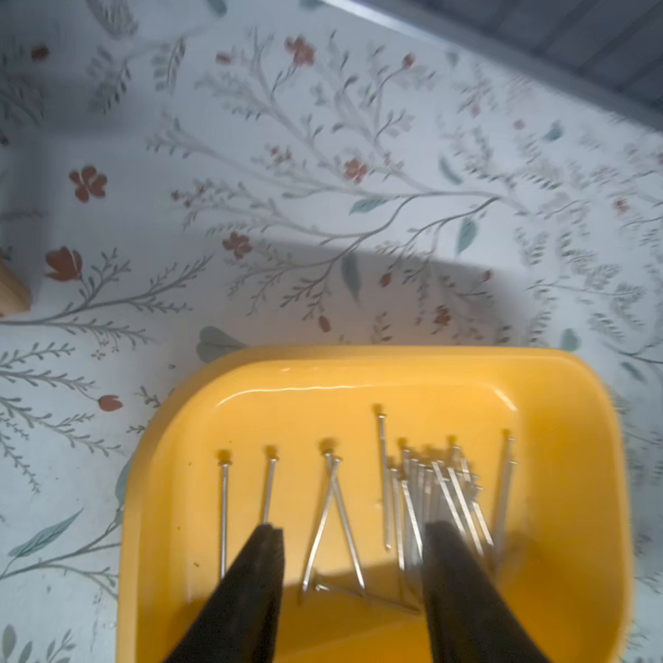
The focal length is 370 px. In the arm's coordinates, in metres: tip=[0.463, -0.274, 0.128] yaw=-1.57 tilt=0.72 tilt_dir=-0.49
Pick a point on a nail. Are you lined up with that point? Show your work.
Nail: at (332, 482)
Going straight down, the gripper lands at: (268, 464)
Offset right in the image ~ 0.035 m
Offset up in the image ~ -0.010 m
Image right, in the arm's axes = (cos(yaw), sin(yaw)) = (cos(-1.57), sin(-1.57)) = (0.001, -1.000)
Image up, in the arm's axes = (-sin(yaw), cos(yaw)) = (1.000, 0.001)
Move = offset right * image right + offset up * image up = 0.035 * (0.001, -1.000) + (-0.010) * (1.000, 0.001) = (-0.010, -0.035) m
Target = tip + move = (0.463, -0.274) + (-0.010, -0.035) = (0.453, -0.309) m
Length of the move = sqrt((-0.010)**2 + (-0.035)**2) = 0.036 m
Lined up (within 0.02 m)? 0.036 >= 0.02, so no
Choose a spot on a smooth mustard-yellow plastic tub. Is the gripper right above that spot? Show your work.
Smooth mustard-yellow plastic tub: at (291, 399)
Going straight down, the gripper lands at: (268, 464)
Offset right in the image ~ 0.011 m
Offset up in the image ~ 0.032 m
Image right, in the arm's axes = (cos(yaw), sin(yaw)) = (cos(-1.57), sin(-1.57)) = (0.001, -1.000)
Image up, in the arm's axes = (-sin(yaw), cos(yaw)) = (1.000, 0.001)
Move = offset right * image right + offset up * image up = 0.011 * (0.001, -1.000) + 0.032 * (1.000, 0.001) = (0.032, -0.011) m
Target = tip + move = (0.463, -0.274) + (0.032, -0.011) = (0.495, -0.285) m
Length of the move = sqrt(0.032**2 + (-0.011)**2) = 0.034 m
Lined up (within 0.02 m)? 0.034 >= 0.02, so no
